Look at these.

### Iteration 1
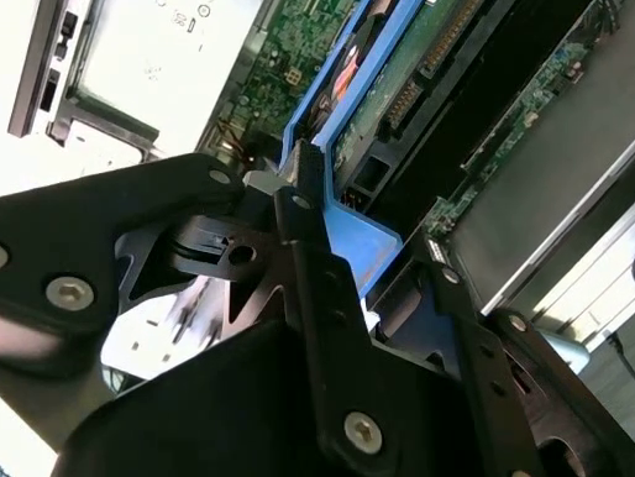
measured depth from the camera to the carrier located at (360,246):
127 millimeters.
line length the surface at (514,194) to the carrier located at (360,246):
335 millimeters.
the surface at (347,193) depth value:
140 millimeters.

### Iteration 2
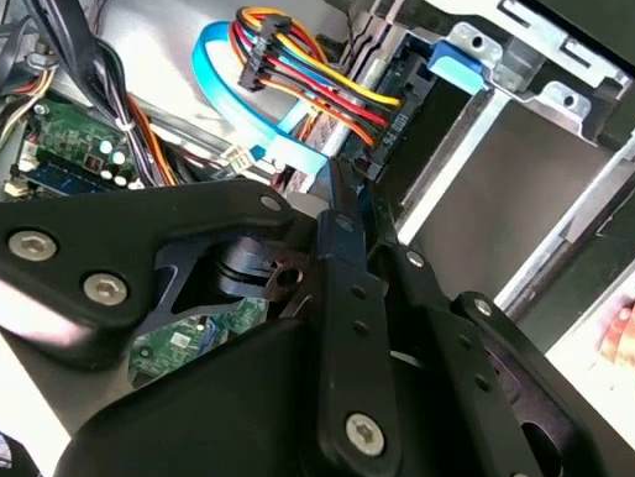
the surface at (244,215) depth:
103 millimeters.
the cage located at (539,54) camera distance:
150 millimeters.
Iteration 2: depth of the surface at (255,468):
61 millimeters.
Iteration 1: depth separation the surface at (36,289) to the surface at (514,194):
353 millimeters.
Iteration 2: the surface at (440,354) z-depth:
88 millimeters.
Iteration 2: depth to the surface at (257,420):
67 millimeters.
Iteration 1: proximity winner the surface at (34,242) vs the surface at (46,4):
The surface at (34,242).
